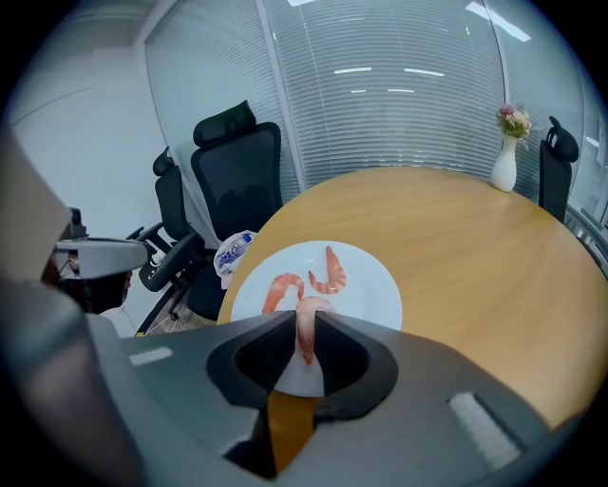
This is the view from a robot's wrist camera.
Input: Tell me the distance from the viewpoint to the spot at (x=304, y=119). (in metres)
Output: 0.530
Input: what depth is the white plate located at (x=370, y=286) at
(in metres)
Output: 0.121
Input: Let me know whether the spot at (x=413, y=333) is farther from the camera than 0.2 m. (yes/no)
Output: No.
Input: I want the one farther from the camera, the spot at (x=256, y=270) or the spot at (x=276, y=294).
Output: spot at (x=256, y=270)
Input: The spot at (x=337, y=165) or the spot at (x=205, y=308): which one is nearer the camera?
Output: spot at (x=205, y=308)
